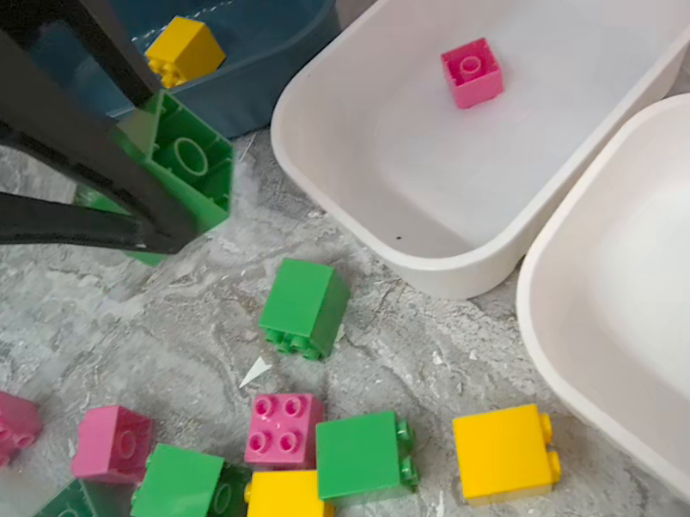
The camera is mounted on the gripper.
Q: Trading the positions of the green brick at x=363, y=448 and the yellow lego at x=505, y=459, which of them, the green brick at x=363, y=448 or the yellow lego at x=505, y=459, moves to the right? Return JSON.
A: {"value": "the green brick"}
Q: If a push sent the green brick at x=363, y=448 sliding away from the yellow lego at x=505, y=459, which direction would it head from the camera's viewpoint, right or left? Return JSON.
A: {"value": "left"}
